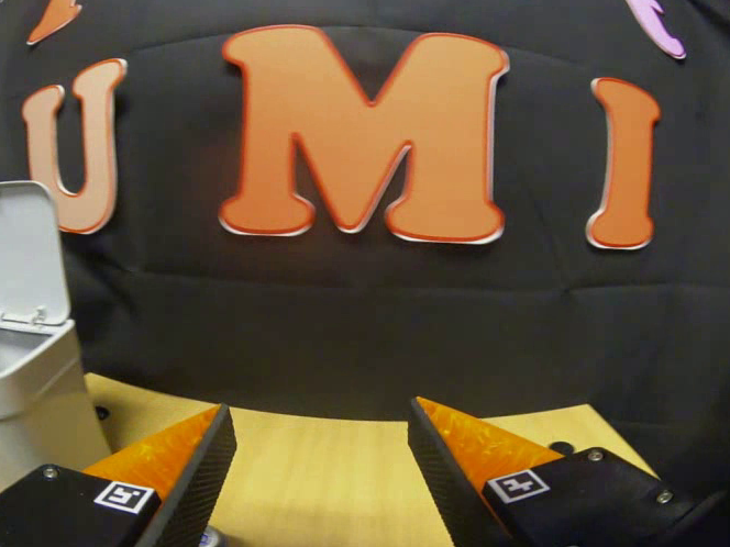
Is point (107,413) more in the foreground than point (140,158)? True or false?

False

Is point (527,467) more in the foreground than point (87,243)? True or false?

True

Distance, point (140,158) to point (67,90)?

232 millimetres

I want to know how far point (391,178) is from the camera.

397 millimetres

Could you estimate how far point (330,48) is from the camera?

343 millimetres

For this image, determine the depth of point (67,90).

339 millimetres

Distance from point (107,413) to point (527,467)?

682 millimetres

